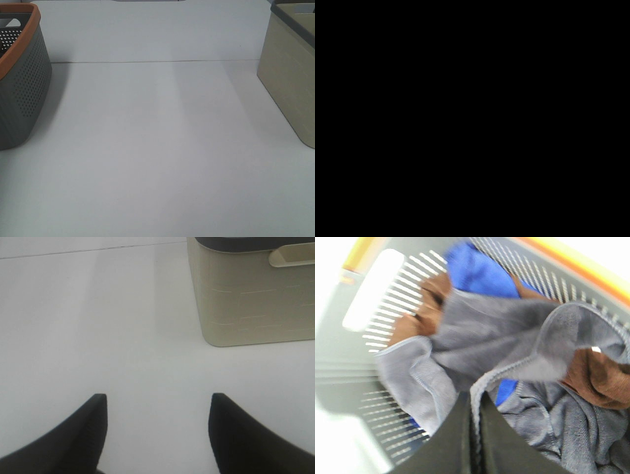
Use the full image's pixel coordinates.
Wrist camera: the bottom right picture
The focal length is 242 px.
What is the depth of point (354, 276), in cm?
27.8
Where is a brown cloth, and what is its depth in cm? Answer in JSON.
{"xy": [600, 378], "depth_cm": 24.2}
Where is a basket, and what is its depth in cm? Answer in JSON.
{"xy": [344, 379], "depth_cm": 32.6}
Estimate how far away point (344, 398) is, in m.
0.305
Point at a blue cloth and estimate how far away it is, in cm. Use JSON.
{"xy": [477, 271], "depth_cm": 30.7}
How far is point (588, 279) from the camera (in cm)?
17.3
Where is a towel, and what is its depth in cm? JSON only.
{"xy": [502, 331], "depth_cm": 30.9}
